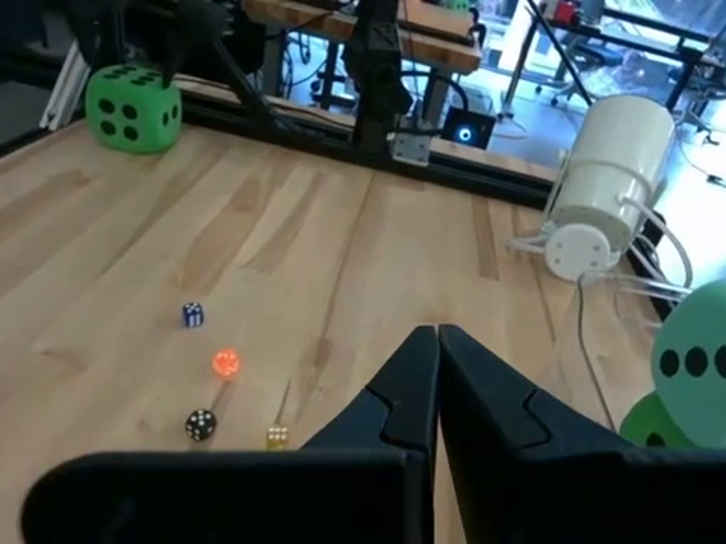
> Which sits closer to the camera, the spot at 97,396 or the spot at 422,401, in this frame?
spot at 422,401
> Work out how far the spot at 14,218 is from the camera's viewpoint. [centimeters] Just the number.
45.7
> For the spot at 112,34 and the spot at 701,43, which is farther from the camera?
spot at 701,43
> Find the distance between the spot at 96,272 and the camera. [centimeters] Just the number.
42.0
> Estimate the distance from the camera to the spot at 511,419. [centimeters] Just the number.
6.5
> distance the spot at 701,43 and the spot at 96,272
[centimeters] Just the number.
476.3
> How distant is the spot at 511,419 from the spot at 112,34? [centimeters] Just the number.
73.7
